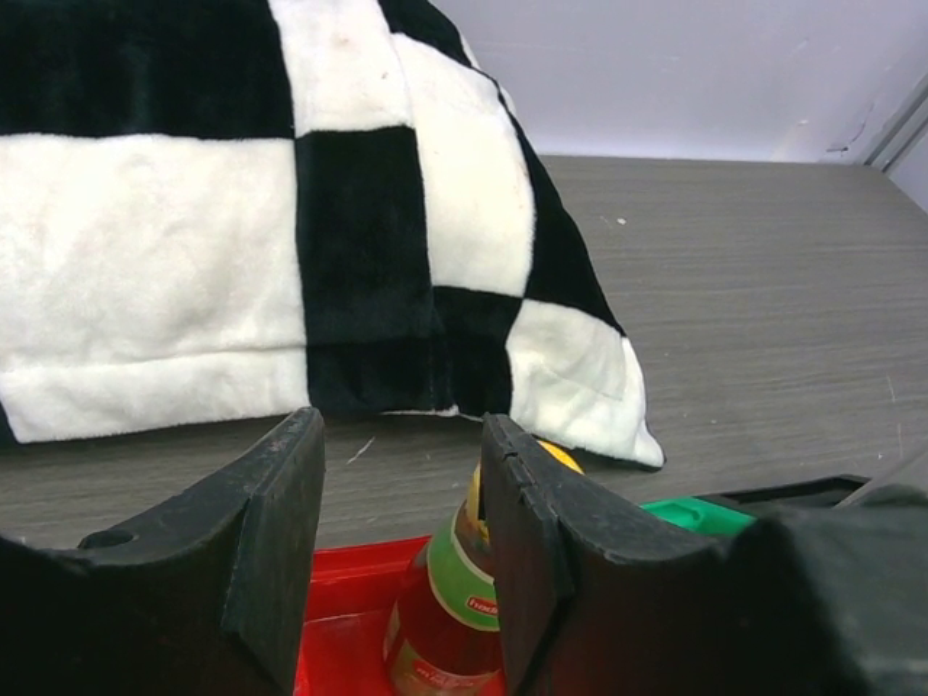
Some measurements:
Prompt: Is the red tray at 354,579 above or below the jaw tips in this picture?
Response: In the picture, the red tray at 354,579 is below the jaw tips.

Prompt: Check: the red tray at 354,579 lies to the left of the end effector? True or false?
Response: true

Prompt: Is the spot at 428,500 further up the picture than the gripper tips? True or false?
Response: False.

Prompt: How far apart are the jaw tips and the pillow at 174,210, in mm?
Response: The fingertips are 186 mm from the pillow at 174,210.

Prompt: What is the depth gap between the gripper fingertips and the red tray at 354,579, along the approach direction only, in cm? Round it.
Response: The red tray at 354,579 is 3 cm ahead.

